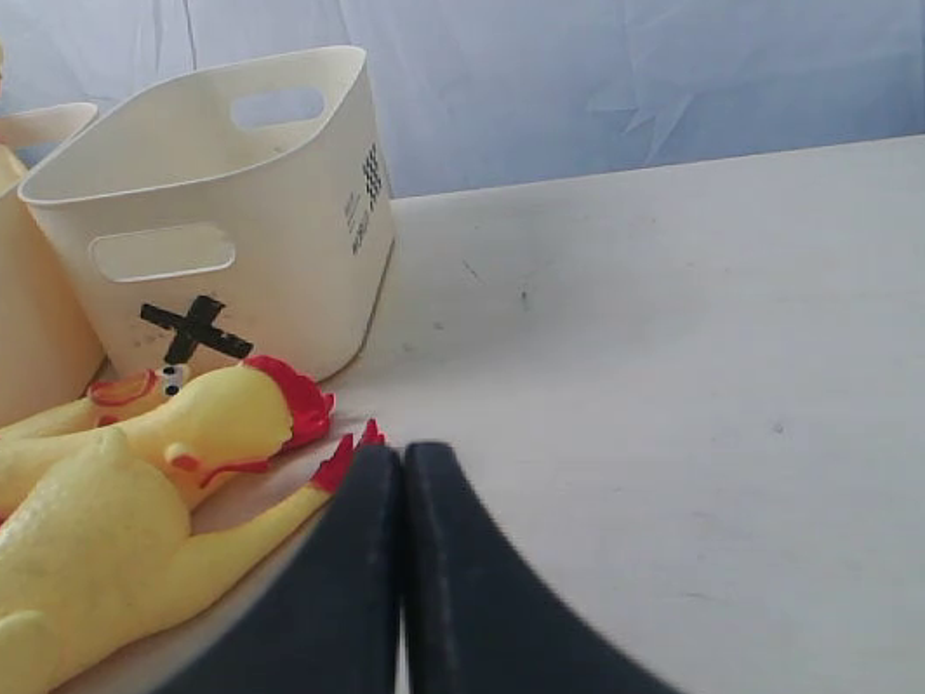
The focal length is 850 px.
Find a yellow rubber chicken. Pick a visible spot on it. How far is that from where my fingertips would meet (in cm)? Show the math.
Where the fingertips would meet: pixel (398, 504), depth ≈ 12.0 cm
Yellow rubber chicken: pixel (98, 566), depth ≈ 34.2 cm
Ahead = object depth − fingertip depth = 34.2 − 12.0 = 22.2 cm
Right of the fingertips ≈ -12.0 cm
Down from the fingertips ≈ 8.3 cm
Distance = √(ahead² + right² + down²) = √(22.2² + (-12.0)² + 8.3²) = 26.6 cm
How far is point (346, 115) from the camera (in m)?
0.499
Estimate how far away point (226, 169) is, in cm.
66.8
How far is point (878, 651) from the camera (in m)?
0.292
